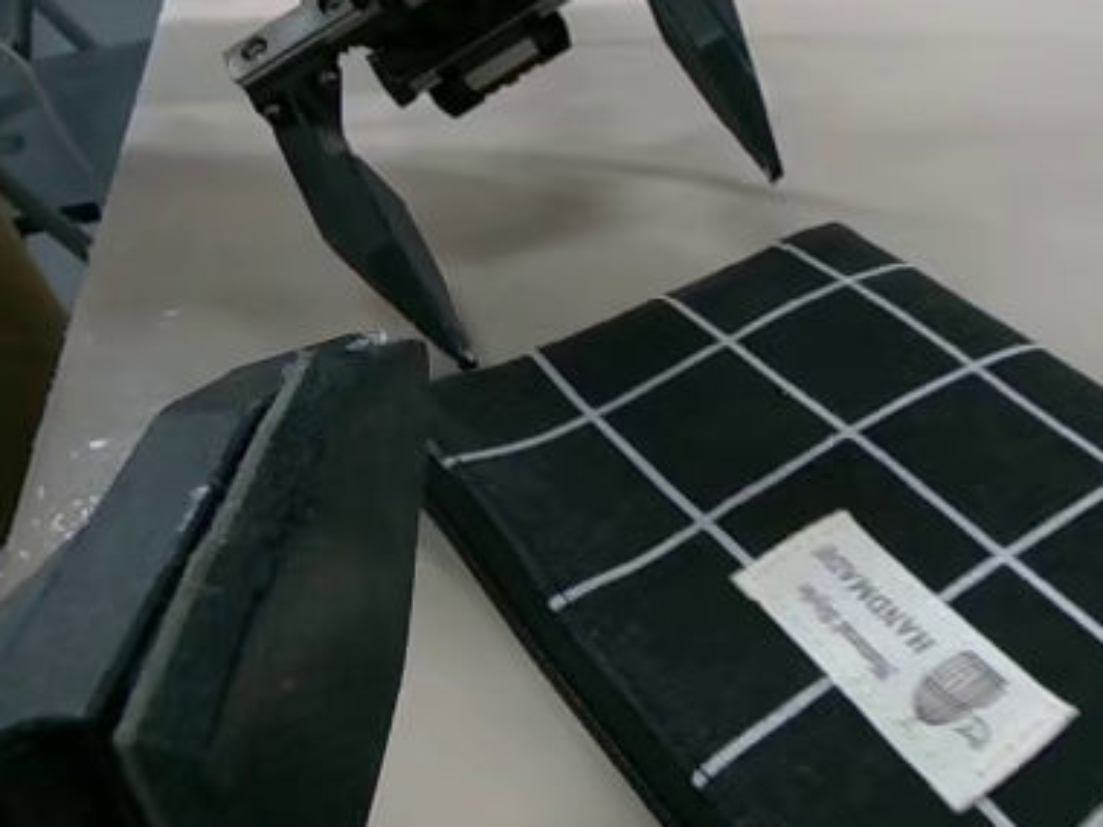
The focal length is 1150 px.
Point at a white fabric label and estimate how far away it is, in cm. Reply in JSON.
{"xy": [968, 718], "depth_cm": 17.0}
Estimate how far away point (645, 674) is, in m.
0.18
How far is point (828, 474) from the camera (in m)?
0.21
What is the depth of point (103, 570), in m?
0.06
